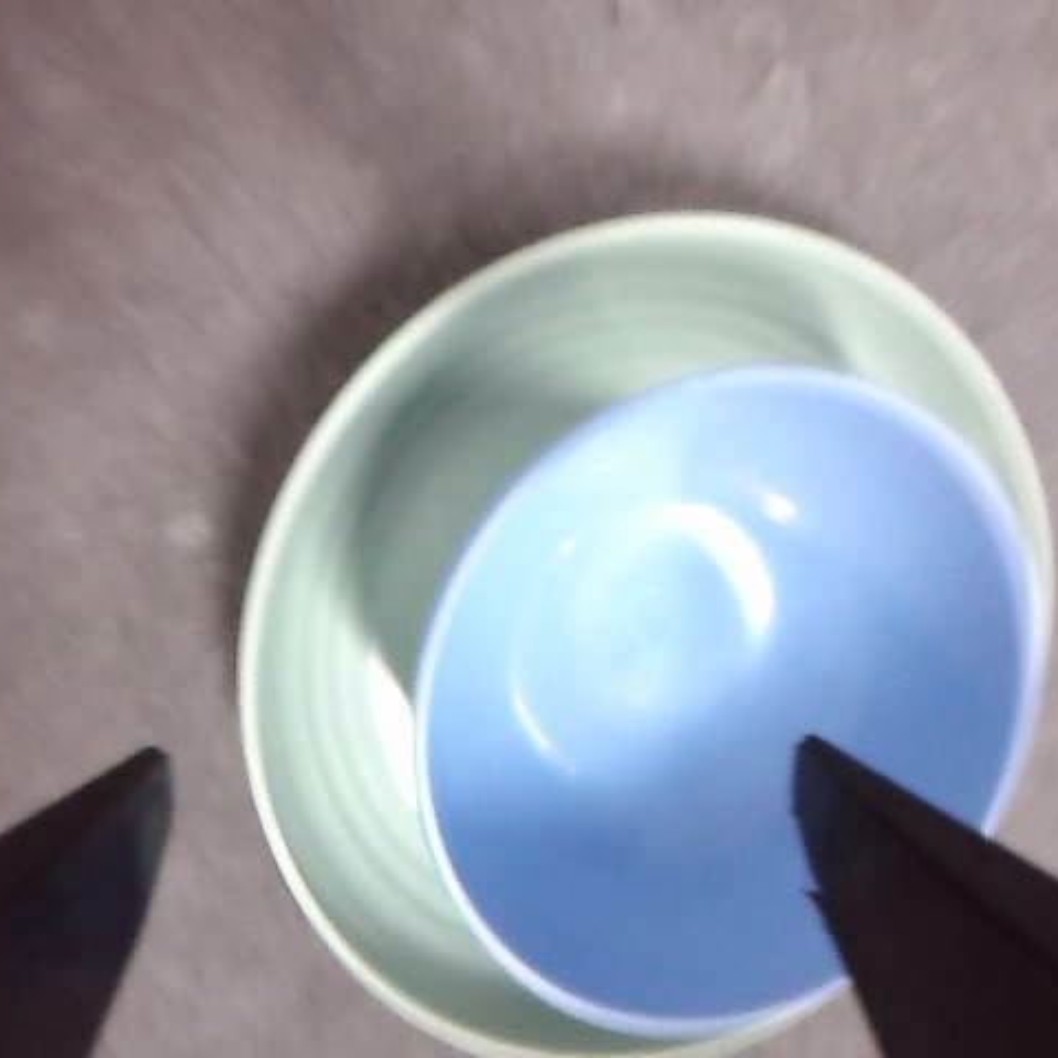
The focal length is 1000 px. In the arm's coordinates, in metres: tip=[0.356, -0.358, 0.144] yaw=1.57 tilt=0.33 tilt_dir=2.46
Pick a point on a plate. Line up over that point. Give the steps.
Plate: at (360, 596)
Where the gripper would land: (421, 659)
Gap right in the image ≈ -0.006 m
Gap up in the image ≈ 0.003 m
Image right, in the arm's axes = (cos(yaw), sin(yaw)) = (cos(1.57), sin(1.57)) = (0.001, 1.000)
Image up, in the arm's axes = (-sin(yaw), cos(yaw)) = (-1.000, 0.001)
Move = gap right × image right + gap up × image up = -0.006 × (0.001, 1.000) + 0.003 × (-1.000, 0.001) = (-0.003, -0.006) m
New position = tip + move = (0.356, -0.358) + (-0.003, -0.006) = (0.353, -0.364) m
Distance to move = √((-0.003)² + (-0.006)²) = 0.007 m
Lined up to begin with (within 0.02 m)? 0.007 < 0.02, so yes
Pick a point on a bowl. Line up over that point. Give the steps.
Bowl: at (724, 684)
Where the gripper would land: (421, 659)
Gap right in the image ≈ 0.086 m
Gap up in the image ≈ -0.024 m
Image right, in the arm's axes = (cos(yaw), sin(yaw)) = (cos(1.57), sin(1.57)) = (0.001, 1.000)
Image up, in the arm's axes = (-sin(yaw), cos(yaw)) = (-1.000, 0.001)
Move = gap right × image right + gap up × image up = 0.086 × (0.001, 1.000) + (-0.024) × (-1.000, 0.001) = (0.024, 0.086) m
New position = tip + move = (0.356, -0.358) + (0.024, 0.086) = (0.380, -0.272) m
Distance to move = √(0.024² + 0.086²) = 0.089 m
Lined up to begin with (within 0.02 m)? 0.089 ≥ 0.02, so no
